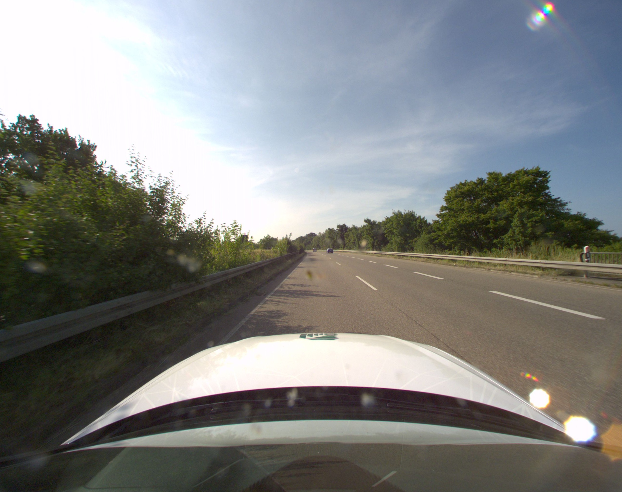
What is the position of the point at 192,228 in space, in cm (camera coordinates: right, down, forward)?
(-278, -36, 528)

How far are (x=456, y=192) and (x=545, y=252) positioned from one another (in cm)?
1377

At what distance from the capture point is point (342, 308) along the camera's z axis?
19.5 feet

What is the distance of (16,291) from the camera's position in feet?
7.40

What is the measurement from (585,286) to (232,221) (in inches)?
524

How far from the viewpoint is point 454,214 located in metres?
26.6

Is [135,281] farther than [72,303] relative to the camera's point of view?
Yes

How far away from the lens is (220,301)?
6086 mm

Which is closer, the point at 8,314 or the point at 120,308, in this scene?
the point at 8,314

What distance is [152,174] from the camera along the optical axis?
500 centimetres

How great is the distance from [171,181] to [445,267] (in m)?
17.4

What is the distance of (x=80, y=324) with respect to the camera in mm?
2865

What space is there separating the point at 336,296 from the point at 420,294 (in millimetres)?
2690

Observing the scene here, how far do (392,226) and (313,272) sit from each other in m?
24.9

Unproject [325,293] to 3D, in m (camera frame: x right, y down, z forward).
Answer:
(0.34, 1.64, 7.89)

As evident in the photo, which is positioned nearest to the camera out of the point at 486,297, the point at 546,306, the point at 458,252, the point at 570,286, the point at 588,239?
the point at 546,306

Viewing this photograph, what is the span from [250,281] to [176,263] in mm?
5318

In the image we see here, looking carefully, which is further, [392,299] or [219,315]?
[392,299]

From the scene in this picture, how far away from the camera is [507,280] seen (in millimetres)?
9994

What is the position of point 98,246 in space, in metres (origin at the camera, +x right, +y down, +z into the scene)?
(-2.76, 0.03, 2.97)

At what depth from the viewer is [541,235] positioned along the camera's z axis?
18272 millimetres

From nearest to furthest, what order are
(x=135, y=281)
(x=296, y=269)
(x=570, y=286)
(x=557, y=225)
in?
(x=135, y=281) < (x=570, y=286) < (x=296, y=269) < (x=557, y=225)

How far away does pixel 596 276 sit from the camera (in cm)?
1003
